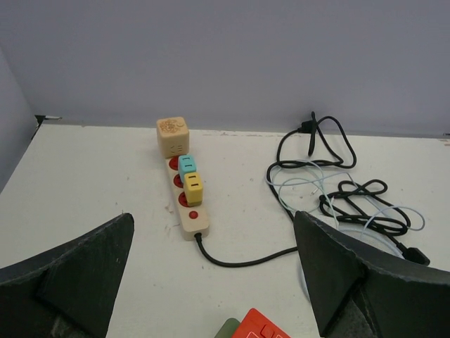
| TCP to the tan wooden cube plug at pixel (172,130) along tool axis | 33 centimetres |
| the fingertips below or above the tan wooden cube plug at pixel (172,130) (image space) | below |
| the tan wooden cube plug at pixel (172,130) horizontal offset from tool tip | 10 centimetres to the left |
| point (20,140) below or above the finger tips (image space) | above |
